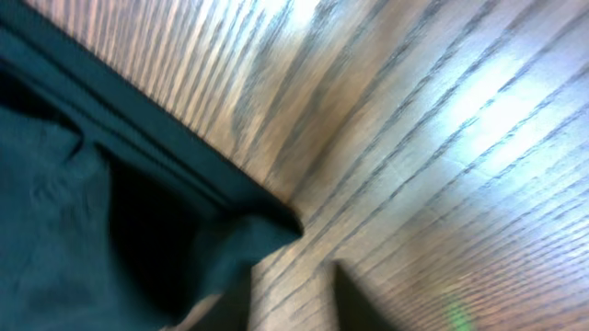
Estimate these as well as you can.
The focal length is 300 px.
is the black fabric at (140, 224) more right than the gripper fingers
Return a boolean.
false
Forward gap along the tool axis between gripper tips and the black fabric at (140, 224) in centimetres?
4.3 centimeters
